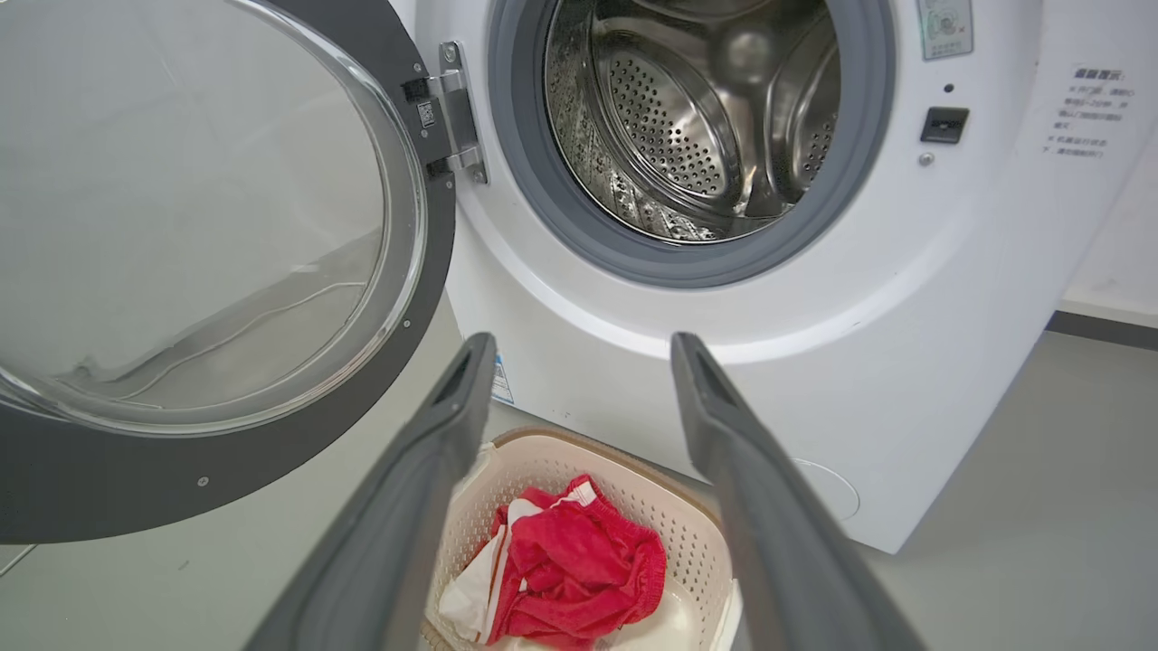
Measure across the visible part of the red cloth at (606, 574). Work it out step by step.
True span ≈ 16.6 cm
Opposite edges: (508, 553), (662, 586)
Apparent span = √((662 − 508)² + (586 − 553)²) = 157 px
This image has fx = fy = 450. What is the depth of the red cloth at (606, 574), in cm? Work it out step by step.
Depth = focal length × true span / apparent span = 450 × 16.6 / 157 = 47.6 cm
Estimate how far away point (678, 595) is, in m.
0.494
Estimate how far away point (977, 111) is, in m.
0.264
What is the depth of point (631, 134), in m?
0.792
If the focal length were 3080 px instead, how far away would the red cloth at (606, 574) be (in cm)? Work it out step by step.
Depth = focal length × true span / apparent span = 3080 × 16.6 / 157 = 325.7 cm
